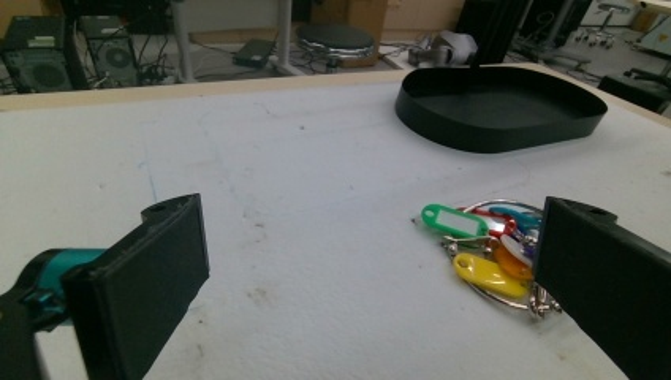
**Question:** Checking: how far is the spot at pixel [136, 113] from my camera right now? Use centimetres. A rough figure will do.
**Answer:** around 33 centimetres

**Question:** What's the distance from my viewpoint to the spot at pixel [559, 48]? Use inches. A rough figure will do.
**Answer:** around 132 inches

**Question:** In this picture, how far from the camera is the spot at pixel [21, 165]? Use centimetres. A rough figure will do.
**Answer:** around 26 centimetres

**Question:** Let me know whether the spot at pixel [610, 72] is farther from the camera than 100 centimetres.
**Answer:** yes

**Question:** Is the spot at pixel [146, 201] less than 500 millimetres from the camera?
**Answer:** yes

